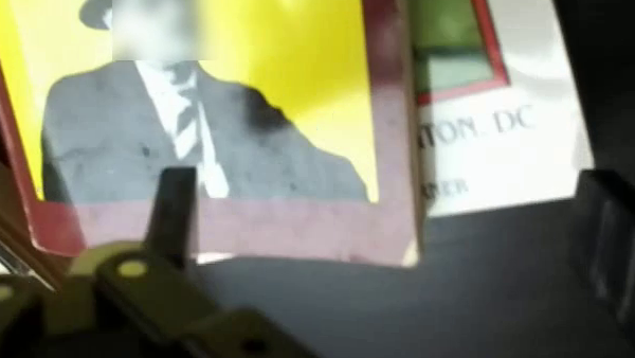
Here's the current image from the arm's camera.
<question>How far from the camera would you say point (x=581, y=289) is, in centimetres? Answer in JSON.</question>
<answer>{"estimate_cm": 21.8}</answer>
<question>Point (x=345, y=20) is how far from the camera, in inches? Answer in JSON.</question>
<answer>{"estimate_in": 6.7}</answer>
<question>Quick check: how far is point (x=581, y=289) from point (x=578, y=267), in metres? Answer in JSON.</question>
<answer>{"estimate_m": 0.056}</answer>
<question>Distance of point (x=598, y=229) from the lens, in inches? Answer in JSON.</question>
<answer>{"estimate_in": 6.2}</answer>
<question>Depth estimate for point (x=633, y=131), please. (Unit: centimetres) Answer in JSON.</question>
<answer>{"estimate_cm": 19.5}</answer>
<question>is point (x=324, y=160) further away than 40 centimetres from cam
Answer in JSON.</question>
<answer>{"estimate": false}</answer>
